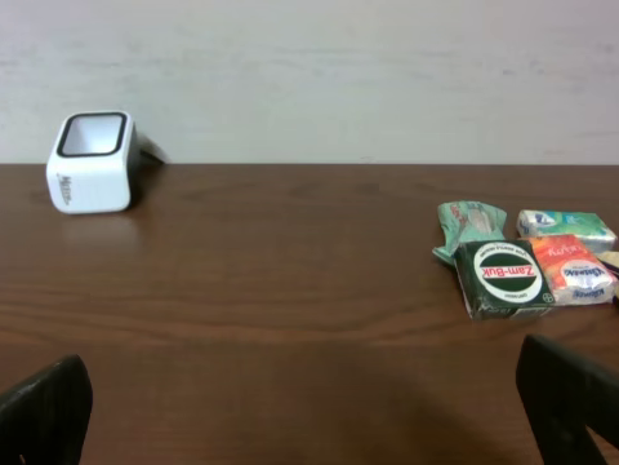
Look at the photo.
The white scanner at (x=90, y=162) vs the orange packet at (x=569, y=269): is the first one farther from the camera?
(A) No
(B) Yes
(B)
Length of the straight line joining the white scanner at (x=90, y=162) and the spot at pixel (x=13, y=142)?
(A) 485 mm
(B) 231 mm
(B)
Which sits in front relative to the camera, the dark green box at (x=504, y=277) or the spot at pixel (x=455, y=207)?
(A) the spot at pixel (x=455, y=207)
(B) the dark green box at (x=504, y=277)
(B)
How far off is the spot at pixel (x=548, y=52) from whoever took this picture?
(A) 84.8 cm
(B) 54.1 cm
(B)
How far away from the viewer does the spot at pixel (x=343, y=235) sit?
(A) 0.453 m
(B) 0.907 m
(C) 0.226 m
(A)
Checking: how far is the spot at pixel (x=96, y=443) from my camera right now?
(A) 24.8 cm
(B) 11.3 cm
(A)
